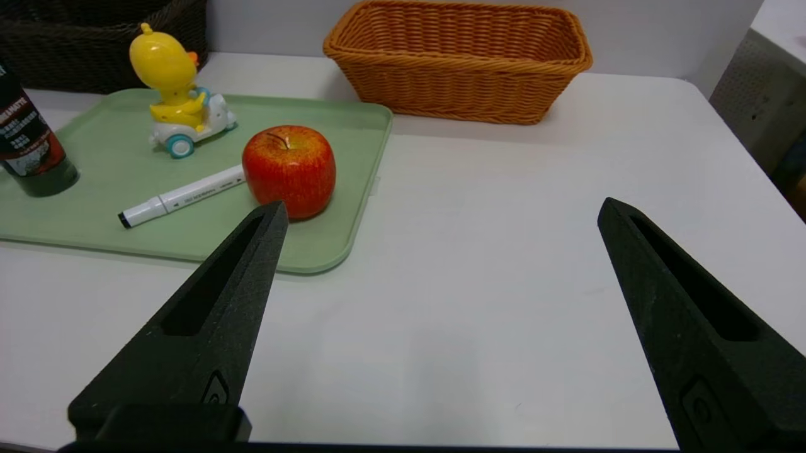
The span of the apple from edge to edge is seven centimetres.
